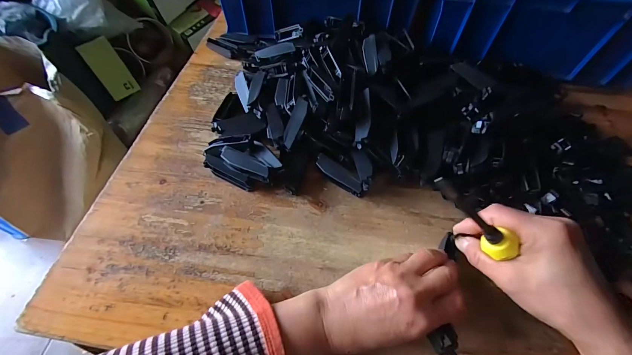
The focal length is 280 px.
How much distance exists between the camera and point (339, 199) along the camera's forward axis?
0.342 meters

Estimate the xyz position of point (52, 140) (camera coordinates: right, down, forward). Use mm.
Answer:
(-725, -102, 781)

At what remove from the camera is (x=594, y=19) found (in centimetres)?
38.8

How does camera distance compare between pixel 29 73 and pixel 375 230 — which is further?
pixel 29 73

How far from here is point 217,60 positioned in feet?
1.608

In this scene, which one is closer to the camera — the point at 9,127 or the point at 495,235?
the point at 495,235

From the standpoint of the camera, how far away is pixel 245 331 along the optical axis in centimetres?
21.6

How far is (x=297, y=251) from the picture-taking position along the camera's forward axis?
30.5cm

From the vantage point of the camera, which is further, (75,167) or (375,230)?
(75,167)

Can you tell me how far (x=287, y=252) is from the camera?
11.98 inches

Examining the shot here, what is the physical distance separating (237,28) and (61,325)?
484 millimetres

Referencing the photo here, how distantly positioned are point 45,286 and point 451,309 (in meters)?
0.377

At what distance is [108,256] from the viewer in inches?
11.75

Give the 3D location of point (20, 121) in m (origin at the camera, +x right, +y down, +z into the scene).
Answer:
(-0.755, -0.144, 0.725)

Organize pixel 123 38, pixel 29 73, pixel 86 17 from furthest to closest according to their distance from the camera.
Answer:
1. pixel 123 38
2. pixel 86 17
3. pixel 29 73

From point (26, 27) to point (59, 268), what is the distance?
1.057m

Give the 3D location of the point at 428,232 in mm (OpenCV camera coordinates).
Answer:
(127, 63, 321)

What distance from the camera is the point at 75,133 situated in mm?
752

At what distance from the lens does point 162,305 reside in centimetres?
27.2

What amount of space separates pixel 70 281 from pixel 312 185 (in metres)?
0.267

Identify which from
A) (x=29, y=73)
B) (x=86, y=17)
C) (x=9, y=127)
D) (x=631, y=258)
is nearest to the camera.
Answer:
(x=631, y=258)

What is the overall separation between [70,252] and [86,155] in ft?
1.968

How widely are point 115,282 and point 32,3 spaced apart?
1.188 metres
